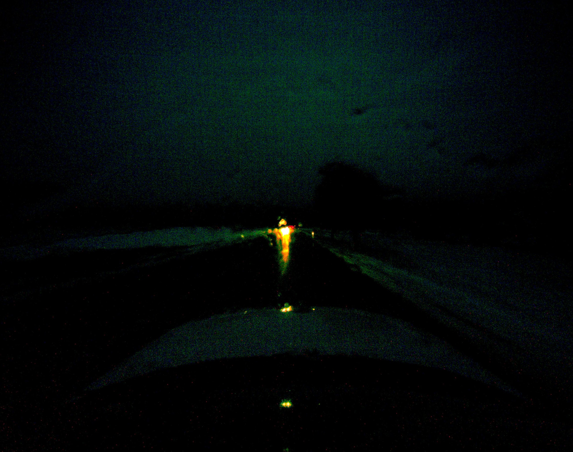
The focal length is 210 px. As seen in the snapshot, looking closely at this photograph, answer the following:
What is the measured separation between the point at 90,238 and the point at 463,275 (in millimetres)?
30695

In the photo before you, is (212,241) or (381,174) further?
(212,241)

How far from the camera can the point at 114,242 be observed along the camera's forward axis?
17324 millimetres

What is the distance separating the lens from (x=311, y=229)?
27.5 meters

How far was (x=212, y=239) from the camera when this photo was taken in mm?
28192

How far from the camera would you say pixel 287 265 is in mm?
8469

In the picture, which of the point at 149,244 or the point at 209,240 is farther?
the point at 209,240

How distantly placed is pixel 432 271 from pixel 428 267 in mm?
2137

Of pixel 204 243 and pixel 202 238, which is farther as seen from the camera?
pixel 202 238

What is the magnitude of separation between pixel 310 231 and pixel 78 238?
23.8 metres

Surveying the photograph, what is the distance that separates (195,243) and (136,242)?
5579 mm

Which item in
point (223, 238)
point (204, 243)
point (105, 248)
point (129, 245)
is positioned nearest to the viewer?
point (105, 248)

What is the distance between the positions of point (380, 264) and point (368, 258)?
1.49 m

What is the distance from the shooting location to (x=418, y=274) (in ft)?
25.0

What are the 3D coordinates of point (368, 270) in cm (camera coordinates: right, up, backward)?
(266, -155, -731)

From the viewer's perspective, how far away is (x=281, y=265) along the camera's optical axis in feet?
28.3

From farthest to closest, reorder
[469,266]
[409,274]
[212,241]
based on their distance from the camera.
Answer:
1. [212,241]
2. [469,266]
3. [409,274]

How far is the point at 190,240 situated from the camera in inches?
941

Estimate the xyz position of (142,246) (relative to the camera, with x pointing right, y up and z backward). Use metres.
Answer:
(-10.76, -1.59, -15.57)

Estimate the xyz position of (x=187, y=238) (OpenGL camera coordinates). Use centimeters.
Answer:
(-1245, -162, -2592)

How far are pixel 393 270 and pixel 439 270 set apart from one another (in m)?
3.64

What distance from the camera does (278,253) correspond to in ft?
41.3

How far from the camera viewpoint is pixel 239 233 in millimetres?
27336
